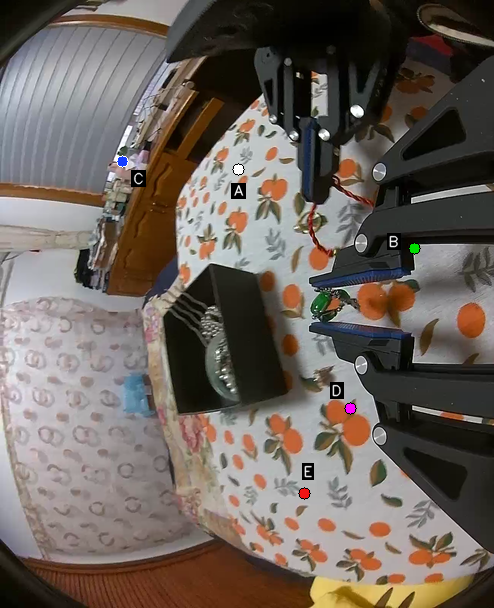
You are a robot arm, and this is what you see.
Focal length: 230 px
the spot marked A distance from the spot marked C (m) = 1.52
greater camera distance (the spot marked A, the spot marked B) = spot marked A
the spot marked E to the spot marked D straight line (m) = 0.11
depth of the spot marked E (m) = 0.17
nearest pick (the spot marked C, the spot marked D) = spot marked D
